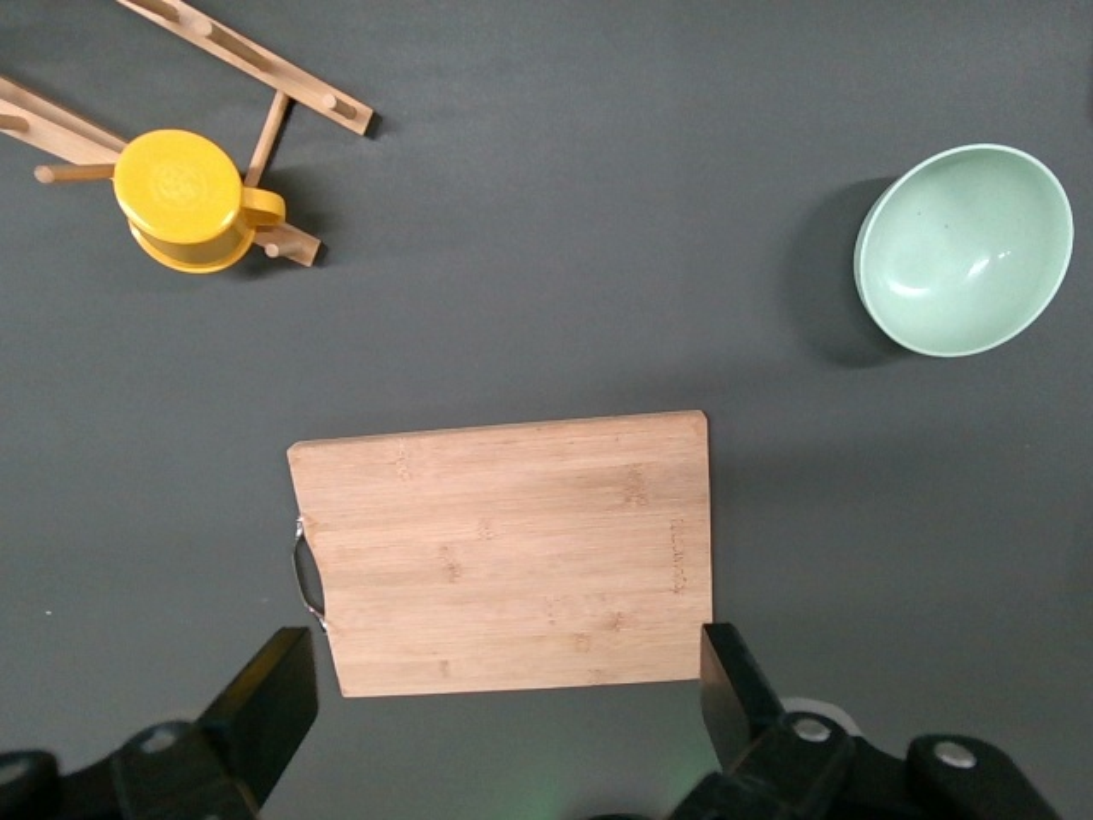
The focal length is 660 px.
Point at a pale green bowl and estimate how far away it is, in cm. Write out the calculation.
Pixel: (962, 255)
Edge pixels: (905, 174), (1026, 325)
Span in the image = √((1026 − 905)² + (325 − 174)²) = 193 px
Real span ≈ 12.9 cm
Depth = focal length × real span / span in the image = 660 × 12.9 / 193 = 44.1 cm
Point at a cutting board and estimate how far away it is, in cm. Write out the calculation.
Pixel: (514, 556)
Edge pixels: (319, 572), (709, 543)
Span in the image = √((709 − 319)² + (572 − 543)²) = 391 px
Real span ≈ 32.6 cm
Depth = focal length × real span / span in the image = 660 × 32.6 / 391 = 55.0 cm
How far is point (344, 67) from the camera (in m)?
0.46
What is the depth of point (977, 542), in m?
0.54
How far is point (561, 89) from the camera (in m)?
0.46
